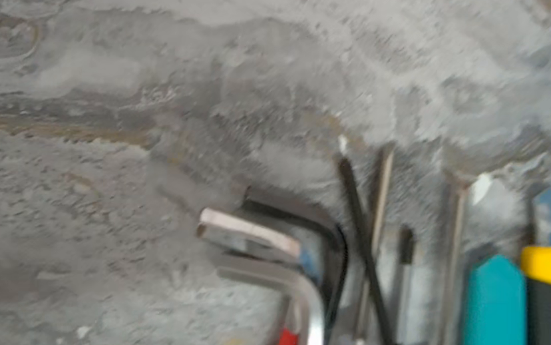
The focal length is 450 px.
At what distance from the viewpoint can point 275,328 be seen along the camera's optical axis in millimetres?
173

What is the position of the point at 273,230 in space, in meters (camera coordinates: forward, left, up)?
(0.172, 0.000, -0.020)

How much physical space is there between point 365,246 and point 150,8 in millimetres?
118

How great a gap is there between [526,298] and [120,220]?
0.528 feet

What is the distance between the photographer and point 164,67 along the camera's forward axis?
0.173 meters

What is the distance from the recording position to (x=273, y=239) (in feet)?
0.557

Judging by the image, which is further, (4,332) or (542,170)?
(542,170)

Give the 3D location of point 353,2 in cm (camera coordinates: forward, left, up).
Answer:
(18.1, -3.3, 6.7)

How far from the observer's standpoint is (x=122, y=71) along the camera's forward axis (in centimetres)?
17.2

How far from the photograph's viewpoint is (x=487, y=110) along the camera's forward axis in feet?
0.604

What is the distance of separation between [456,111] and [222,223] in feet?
0.347

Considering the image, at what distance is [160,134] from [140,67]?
0.025m

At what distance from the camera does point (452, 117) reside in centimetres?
18.3

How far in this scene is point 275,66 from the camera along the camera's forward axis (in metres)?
0.177

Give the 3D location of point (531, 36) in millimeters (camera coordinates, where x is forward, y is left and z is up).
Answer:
(188, -116, 58)

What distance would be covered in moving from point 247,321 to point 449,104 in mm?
115

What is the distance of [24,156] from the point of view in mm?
168

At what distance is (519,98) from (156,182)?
0.155 metres

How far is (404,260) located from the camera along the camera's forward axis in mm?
176
